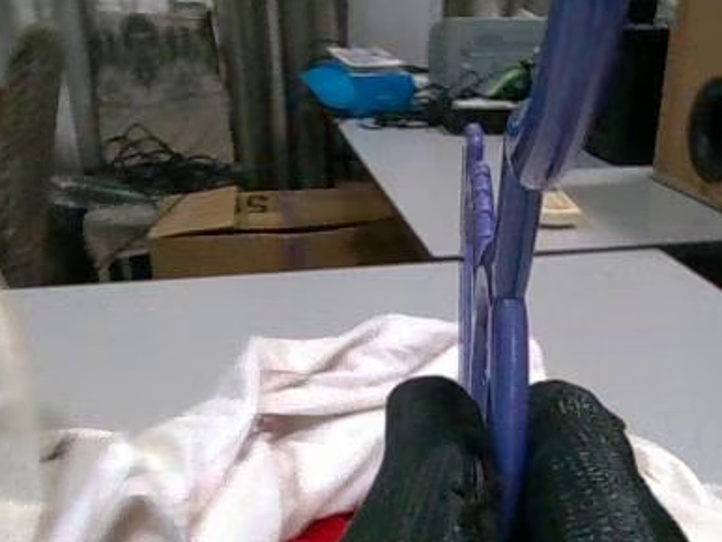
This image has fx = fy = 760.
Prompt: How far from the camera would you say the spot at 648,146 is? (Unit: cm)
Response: Maybe 105.6 cm.

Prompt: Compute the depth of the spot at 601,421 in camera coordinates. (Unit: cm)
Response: I'd estimate 8.0 cm.

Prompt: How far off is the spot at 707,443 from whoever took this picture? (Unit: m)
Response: About 0.402 m.

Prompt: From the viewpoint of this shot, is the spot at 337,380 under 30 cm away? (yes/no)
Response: No

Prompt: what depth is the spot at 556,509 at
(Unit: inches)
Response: That's 2.6 in.

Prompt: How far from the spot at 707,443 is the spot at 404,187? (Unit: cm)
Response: 63.3 cm

